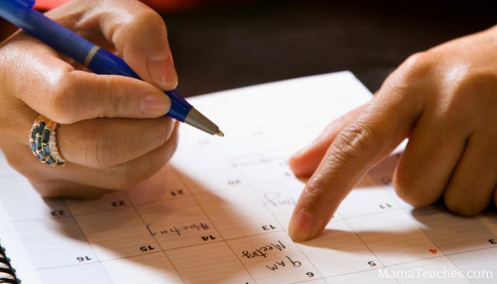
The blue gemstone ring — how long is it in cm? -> 2.1 centimeters
